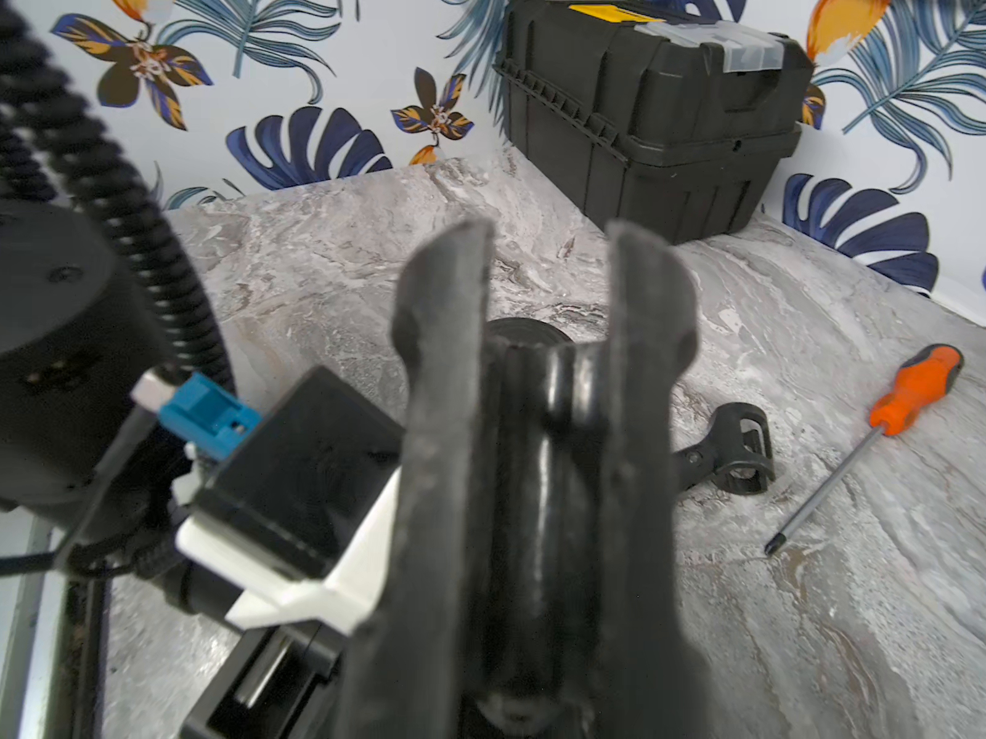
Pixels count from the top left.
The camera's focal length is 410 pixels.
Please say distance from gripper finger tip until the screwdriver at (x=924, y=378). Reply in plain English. My estimate: 385 mm.
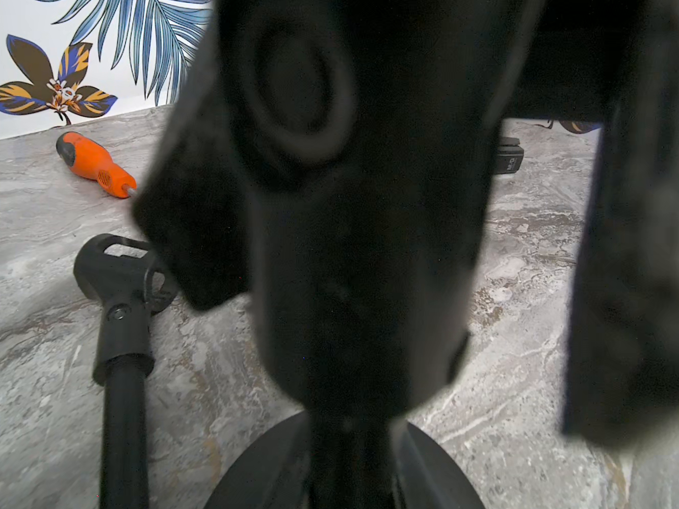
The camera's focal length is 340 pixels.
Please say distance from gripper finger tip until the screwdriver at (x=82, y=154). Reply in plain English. My estimate: 340 mm.
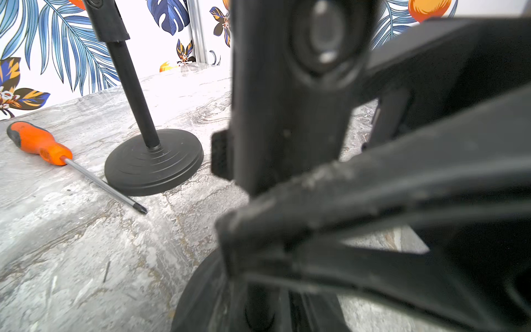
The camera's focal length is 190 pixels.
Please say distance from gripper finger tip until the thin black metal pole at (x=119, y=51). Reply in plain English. My estimate: 202 mm.
